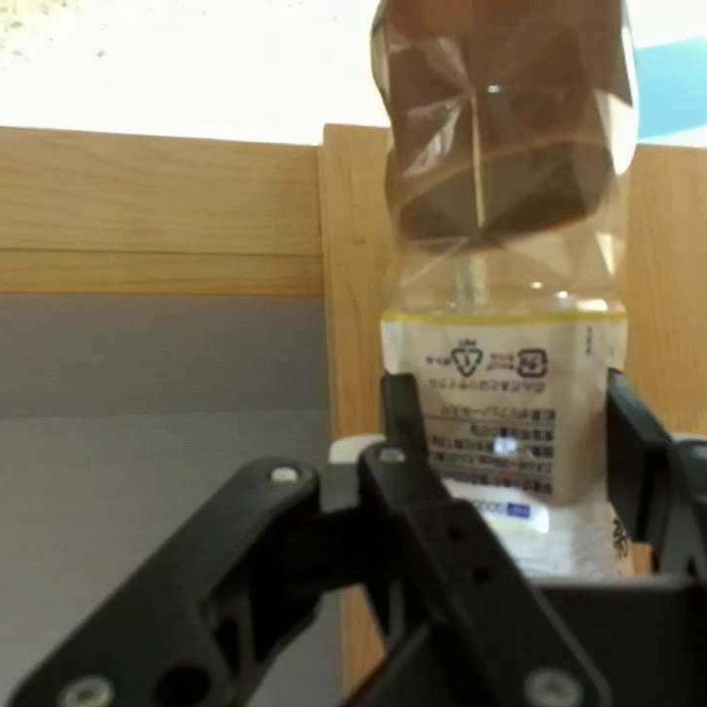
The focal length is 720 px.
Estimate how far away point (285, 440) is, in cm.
55.7
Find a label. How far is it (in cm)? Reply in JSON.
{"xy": [507, 371], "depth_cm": 16.0}
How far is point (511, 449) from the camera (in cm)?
16.3
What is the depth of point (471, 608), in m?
0.082
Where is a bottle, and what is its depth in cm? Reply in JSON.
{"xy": [503, 72], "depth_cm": 16.0}
